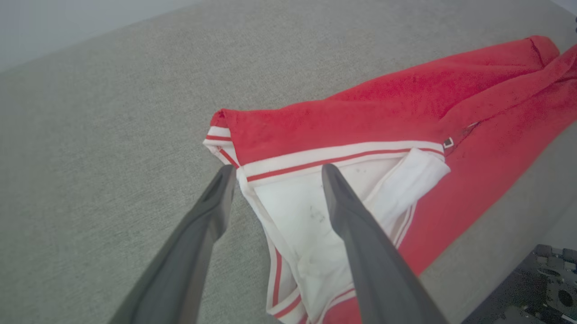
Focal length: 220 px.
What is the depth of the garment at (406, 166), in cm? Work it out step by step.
Real size: about 18.3 cm
Opposite edges: (385, 75), (429, 264)
Size in pixels = sqrt((429 - 385)^2 + (264 - 75)^2) = 194 px
Distance = focal length * real size / size in pixels = 220 * 18.3 / 194 = 20.8 cm
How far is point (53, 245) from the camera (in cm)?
16.3
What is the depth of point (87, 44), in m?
0.30
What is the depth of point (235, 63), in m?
0.26
